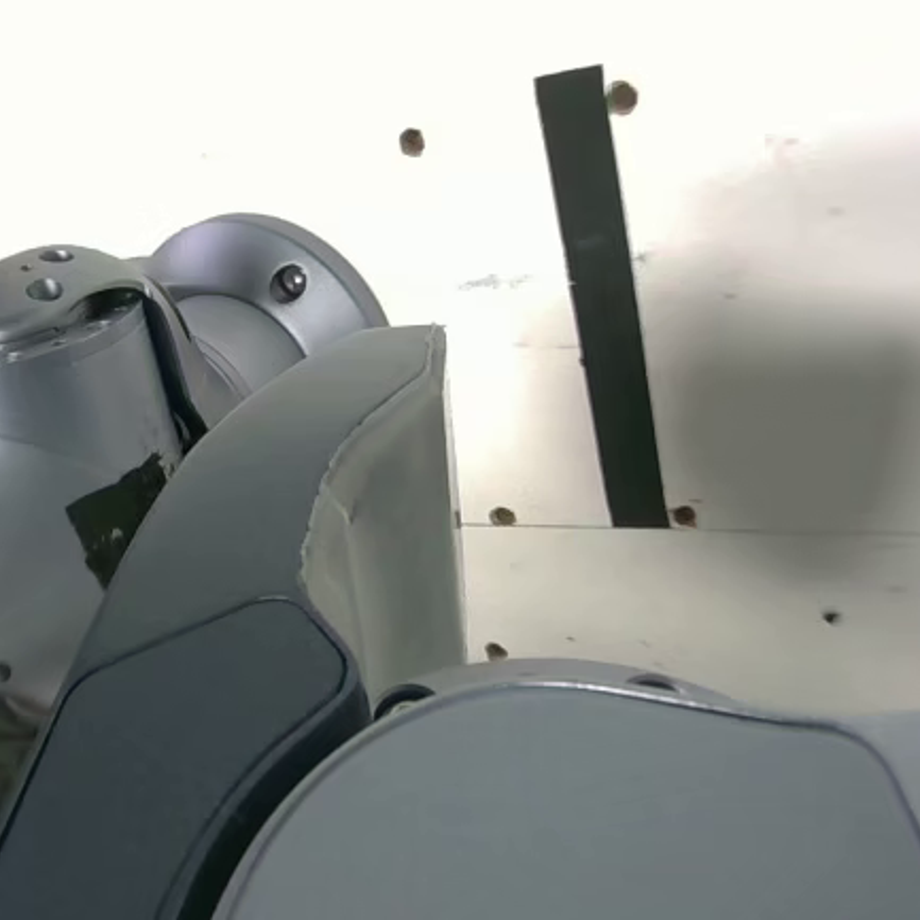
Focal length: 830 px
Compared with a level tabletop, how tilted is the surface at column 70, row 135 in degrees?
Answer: Roughly 0°.
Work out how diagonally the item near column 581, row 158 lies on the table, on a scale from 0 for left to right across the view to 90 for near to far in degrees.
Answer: Roughly 77°.
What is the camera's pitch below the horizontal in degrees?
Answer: Roughly 54°.
